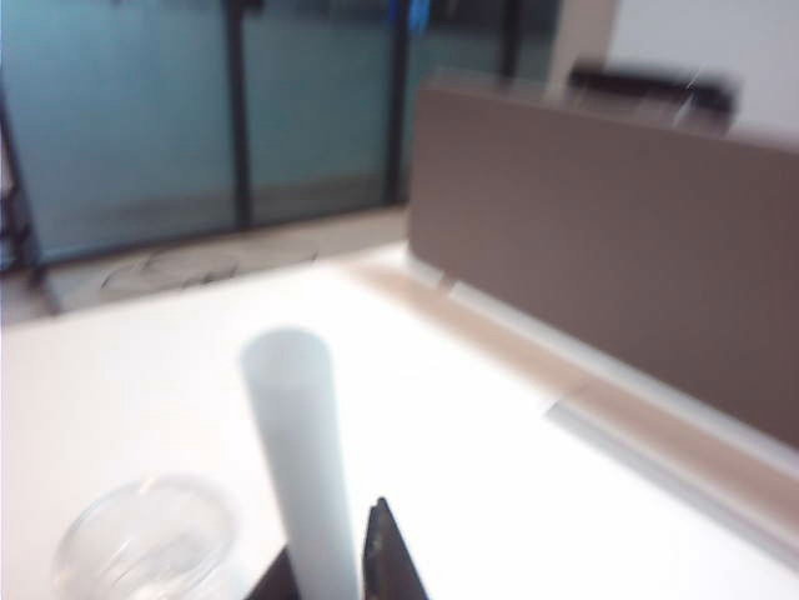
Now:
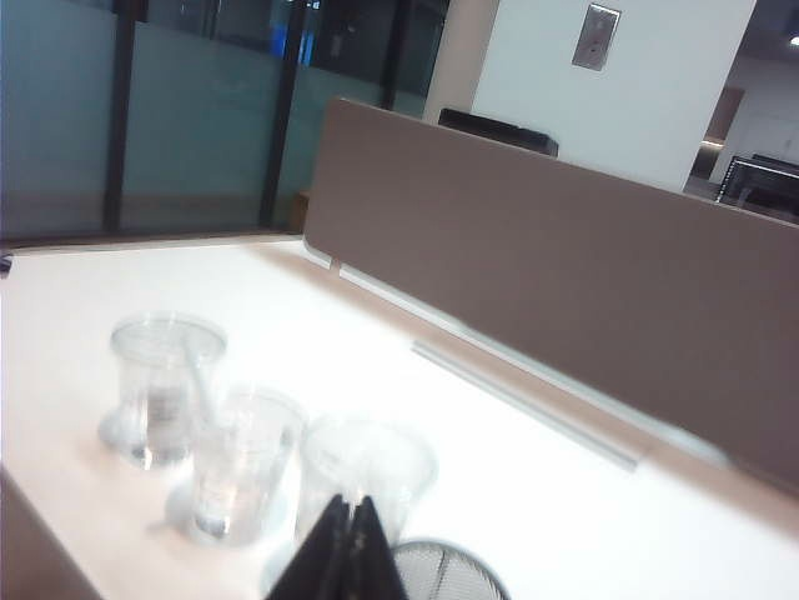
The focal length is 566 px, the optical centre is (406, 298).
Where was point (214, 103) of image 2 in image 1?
[330, 81]
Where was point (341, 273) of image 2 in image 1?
[452, 294]
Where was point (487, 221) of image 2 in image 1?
[647, 229]
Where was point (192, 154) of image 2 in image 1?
[313, 138]
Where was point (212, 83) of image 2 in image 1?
[327, 60]
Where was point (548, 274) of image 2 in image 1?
[750, 307]
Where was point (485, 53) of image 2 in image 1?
out of view
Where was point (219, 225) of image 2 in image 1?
[345, 208]
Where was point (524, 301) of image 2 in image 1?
[710, 344]
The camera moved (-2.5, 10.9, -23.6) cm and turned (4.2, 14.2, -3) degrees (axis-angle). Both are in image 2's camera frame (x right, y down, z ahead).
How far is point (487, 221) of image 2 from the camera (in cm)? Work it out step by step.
In image 1: (647, 229)
Lens distortion: small
With the camera's turn undone = (647, 229) rotated by (-4.2, -14.2, 3) degrees = (495, 283)
Shift in y = 283 - 221 = 62 px
Pixels from centre = 283 - 298 = -15 px
Depth = (focal length * move down - pixels from centre * move ahead) / shift = (566 * 10.9 - (-15) * (-23.6)) / 62 = (6169.4 - 354) / 62 = 5815.4 / 62 = 93.8 cm
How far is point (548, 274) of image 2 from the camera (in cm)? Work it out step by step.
In image 1: (750, 307)
Lens distortion: small
With the camera's turn undone = (750, 307) rotated by (-4.2, -14.2, 3) degrees = (579, 358)
Shift in y = 358 - 274 = 84 px
Pixels from centre = 358 - 298 = 60 px
Depth = (focal length * move down - pixels from centre * move ahead) / shift = (566 * 10.9 - 60 * (-23.6)) / 84 = (6169.4 - (-1416)) / 84 = 7585.4 / 84 = 90.3 cm
